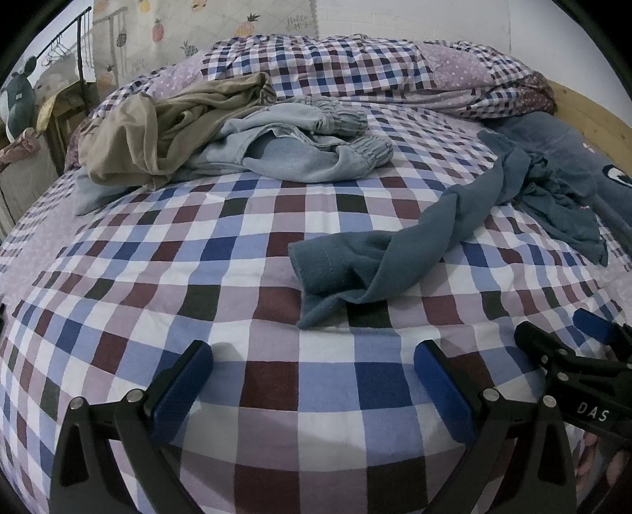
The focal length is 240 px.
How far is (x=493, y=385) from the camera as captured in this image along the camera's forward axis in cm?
8.4

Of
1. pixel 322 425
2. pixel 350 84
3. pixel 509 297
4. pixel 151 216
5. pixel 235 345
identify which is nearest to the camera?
pixel 322 425

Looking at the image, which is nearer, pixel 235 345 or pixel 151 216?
pixel 235 345

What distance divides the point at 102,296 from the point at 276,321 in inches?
5.35

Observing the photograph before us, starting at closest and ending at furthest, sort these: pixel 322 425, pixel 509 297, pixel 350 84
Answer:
pixel 322 425
pixel 509 297
pixel 350 84

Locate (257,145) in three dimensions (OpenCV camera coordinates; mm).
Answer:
(-56, -134, 227)

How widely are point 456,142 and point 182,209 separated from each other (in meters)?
0.47

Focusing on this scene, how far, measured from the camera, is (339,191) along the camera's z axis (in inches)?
8.19

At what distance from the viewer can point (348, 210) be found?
0.614ft

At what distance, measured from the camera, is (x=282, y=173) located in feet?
0.74

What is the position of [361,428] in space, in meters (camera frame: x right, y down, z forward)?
(0.020, 0.060, 0.080)

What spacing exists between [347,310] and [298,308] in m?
0.03

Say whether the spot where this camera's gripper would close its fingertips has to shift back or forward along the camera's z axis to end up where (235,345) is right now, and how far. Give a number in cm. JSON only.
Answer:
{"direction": "back", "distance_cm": 2.5}

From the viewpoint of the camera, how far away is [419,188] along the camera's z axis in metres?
0.22

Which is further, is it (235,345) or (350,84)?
(350,84)

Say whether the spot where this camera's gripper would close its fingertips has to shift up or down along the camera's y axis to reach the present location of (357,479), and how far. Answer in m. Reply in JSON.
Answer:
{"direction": "down", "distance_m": 0.042}

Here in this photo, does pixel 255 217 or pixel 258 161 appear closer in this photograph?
pixel 255 217

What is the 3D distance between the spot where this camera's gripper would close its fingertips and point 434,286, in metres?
0.08

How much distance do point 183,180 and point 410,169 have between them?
0.27 meters

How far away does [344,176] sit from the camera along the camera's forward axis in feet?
0.71

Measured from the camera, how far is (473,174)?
0.26m

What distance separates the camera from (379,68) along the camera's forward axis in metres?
0.47

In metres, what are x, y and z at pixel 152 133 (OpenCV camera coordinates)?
(-0.175, -0.154, 0.193)

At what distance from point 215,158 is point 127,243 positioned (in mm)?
136

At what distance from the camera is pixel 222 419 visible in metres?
0.08

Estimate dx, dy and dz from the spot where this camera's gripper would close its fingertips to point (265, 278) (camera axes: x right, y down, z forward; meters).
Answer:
(-0.026, -0.032, 0.010)

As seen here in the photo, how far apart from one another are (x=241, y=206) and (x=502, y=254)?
233 mm
